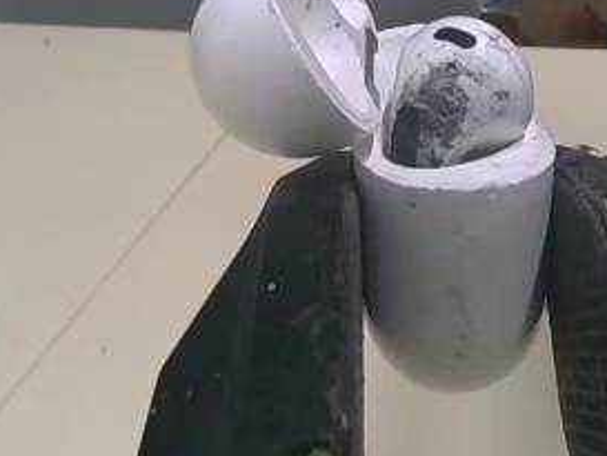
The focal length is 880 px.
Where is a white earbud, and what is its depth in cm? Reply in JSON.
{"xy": [461, 105], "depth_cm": 8.5}
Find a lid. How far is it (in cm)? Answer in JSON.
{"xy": [283, 27], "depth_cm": 8.5}
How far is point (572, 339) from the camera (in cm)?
7.7
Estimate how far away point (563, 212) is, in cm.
8.1
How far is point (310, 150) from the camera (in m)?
0.089
